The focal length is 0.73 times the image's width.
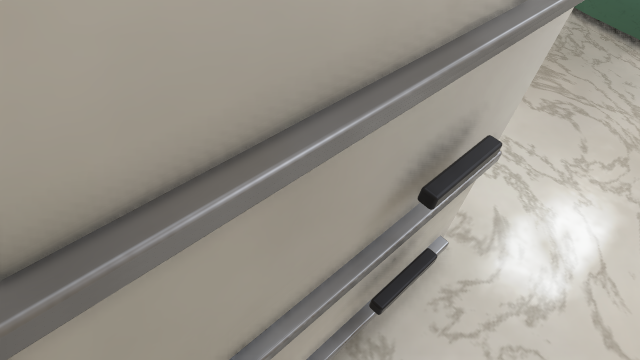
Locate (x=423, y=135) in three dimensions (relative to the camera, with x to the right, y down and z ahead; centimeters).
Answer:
(9.3, -4.0, 42.5)

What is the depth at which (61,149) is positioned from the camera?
0.16 meters

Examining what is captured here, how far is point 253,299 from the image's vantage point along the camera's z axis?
36.8 cm

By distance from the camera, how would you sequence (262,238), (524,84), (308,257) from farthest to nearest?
1. (524,84)
2. (308,257)
3. (262,238)

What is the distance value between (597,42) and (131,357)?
69.70 inches

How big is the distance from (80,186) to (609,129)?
4.555ft

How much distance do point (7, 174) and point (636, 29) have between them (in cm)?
193.1

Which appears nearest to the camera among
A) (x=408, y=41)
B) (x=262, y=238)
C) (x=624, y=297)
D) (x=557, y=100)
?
(x=408, y=41)

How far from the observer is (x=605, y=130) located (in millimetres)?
1250

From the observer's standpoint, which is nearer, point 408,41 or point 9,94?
point 9,94

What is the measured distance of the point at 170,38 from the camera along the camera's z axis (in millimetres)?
163

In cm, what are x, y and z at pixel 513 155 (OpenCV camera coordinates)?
(46.3, -5.9, 112.7)

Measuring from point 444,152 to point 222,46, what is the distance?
1.224 ft

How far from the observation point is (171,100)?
0.592 ft

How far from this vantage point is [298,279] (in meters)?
0.42

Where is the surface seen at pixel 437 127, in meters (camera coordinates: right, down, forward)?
(0.110, -0.049, 0.441)

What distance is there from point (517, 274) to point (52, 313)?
34.20 inches

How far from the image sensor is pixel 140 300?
0.823ft

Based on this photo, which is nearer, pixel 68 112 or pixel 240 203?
pixel 68 112

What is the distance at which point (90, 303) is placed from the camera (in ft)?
0.61

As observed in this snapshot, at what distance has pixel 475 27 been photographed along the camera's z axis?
0.36 metres

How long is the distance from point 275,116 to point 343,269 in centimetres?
28.7

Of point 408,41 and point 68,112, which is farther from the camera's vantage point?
point 408,41
